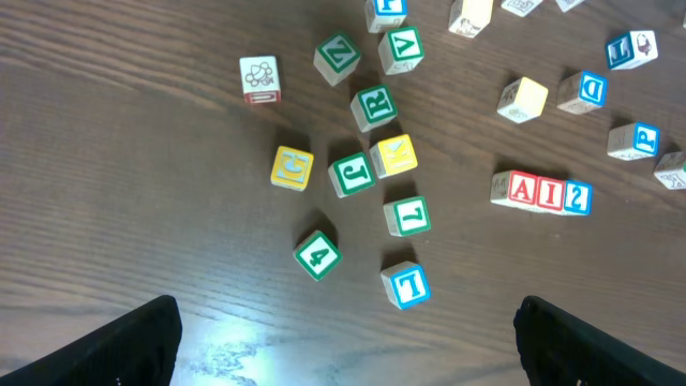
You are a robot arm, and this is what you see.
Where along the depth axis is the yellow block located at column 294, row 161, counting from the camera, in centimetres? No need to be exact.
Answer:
29 cm.
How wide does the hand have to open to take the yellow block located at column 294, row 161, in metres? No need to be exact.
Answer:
0.03 m.
